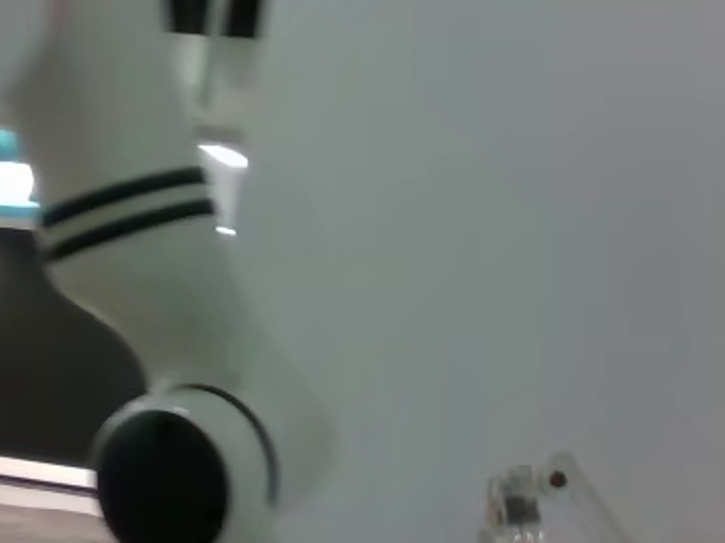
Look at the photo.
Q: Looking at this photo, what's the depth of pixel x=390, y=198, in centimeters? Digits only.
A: 75
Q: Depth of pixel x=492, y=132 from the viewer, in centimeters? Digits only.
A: 74
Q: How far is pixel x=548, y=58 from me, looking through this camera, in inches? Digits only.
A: 29
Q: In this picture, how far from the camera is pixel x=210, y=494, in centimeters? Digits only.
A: 38
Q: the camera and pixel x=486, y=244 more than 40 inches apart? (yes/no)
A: no
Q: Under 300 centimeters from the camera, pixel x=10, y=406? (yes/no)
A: no
